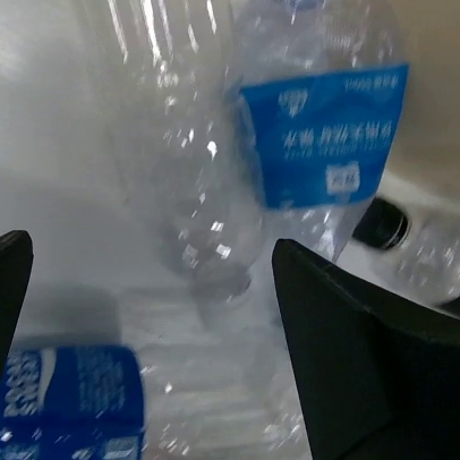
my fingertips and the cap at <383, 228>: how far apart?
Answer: 17.5 cm
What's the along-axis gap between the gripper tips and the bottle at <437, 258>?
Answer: 5.7 cm
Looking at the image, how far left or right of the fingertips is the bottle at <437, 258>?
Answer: right: 16.6 cm
